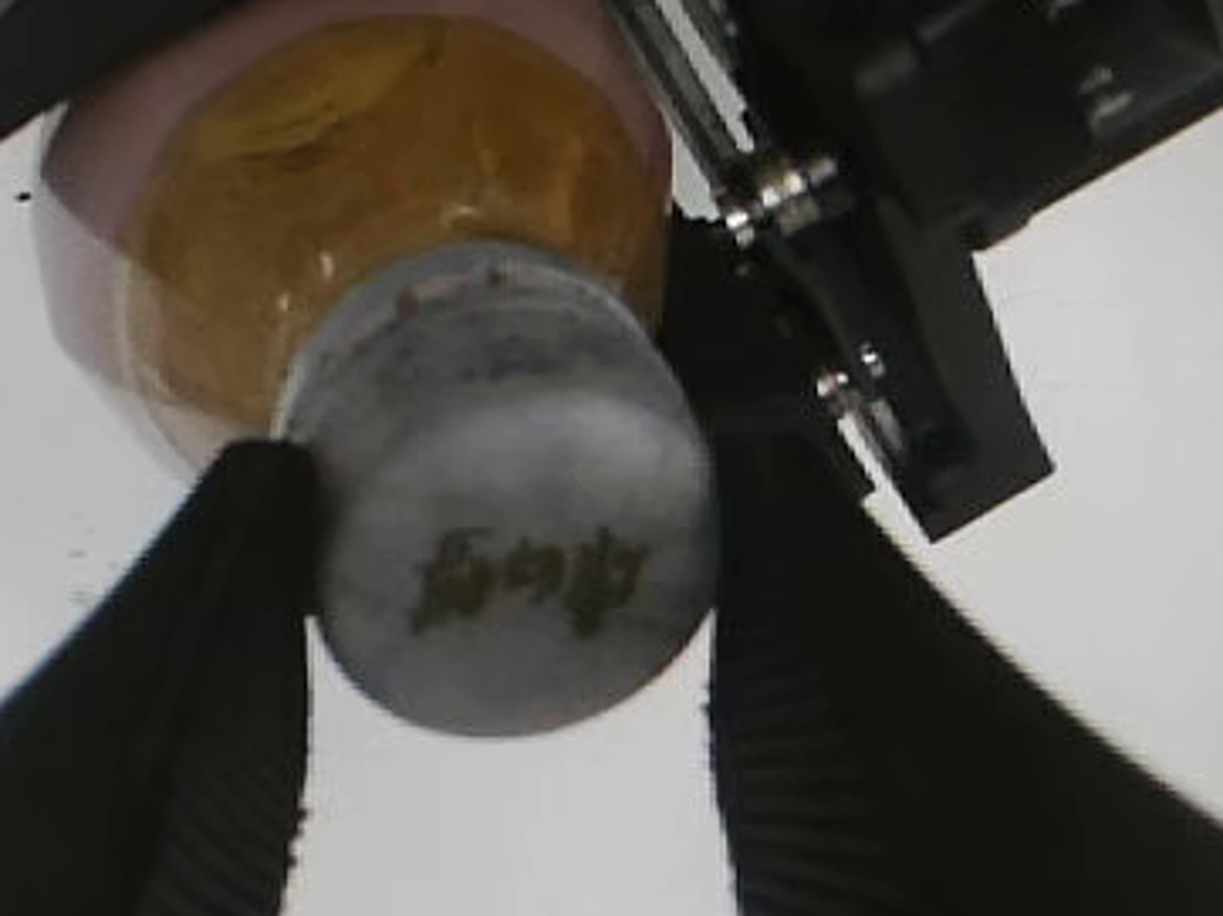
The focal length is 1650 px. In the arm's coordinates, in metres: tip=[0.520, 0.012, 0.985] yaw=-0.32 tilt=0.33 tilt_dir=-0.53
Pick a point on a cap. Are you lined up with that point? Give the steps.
Cap: pixel (501, 522)
Spot straight below the gripper: (519, 569)
Error right in the image ~ -0.005 m
Error up in the image ~ 0.011 m
Image right, in the arm's axes = (cos(yaw), sin(yaw)) = (cos(-0.32), sin(-0.32)) = (0.949, -0.315)
Image up, in the arm's axes = (-sin(yaw), cos(yaw)) = (0.315, 0.949)
Move = error right * image right + error up * image up = -0.005 * (0.949, -0.315) + 0.011 * (0.315, 0.949) = (-0.001, 0.012) m
New position = tip + move = (0.520, 0.012) + (-0.001, 0.012) = (0.519, 0.024) m
Distance to move = sqrt((-0.001)**2 + 0.012**2) = 0.012 m
Lined up (within 0.02 m)? 0.012 < 0.02, so yes
